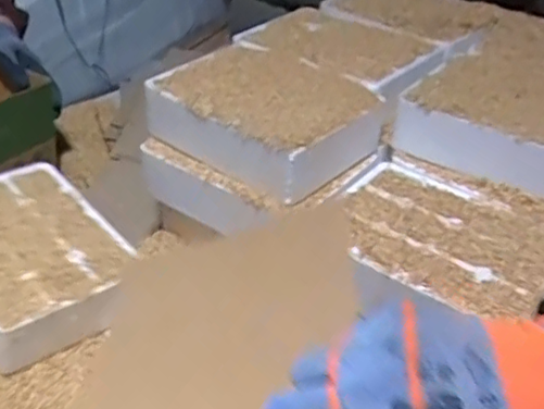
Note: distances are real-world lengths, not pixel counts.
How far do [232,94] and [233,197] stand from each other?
0.406 feet

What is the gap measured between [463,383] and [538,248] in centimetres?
49.2

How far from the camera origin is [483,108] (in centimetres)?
81.5

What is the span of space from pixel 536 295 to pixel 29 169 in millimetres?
613

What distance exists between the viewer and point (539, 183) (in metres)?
0.83

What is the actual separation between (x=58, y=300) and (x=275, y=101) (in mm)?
326

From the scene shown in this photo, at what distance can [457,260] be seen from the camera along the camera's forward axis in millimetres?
704

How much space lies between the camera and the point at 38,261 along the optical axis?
74.3 cm

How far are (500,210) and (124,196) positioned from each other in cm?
56.0

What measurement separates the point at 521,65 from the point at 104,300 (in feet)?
1.97

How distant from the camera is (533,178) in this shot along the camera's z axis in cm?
82.2

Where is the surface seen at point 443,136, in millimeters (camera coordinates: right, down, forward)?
(203, -80, 825)

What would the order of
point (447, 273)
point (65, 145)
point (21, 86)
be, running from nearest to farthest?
point (447, 273) < point (21, 86) < point (65, 145)

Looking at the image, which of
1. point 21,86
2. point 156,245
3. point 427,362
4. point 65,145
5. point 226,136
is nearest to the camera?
point 427,362

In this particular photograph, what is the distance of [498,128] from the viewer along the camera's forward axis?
2.563 ft

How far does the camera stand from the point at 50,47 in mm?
1818

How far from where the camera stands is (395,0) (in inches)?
41.62

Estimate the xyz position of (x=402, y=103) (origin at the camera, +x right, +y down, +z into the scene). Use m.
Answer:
(0.154, -0.119, 0.822)

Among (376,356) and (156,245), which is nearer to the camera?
(376,356)

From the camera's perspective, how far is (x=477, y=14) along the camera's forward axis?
994mm

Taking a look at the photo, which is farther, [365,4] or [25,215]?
[365,4]

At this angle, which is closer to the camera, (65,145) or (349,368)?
(349,368)

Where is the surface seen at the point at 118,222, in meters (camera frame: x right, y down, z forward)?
(-0.234, 0.027, 1.043)
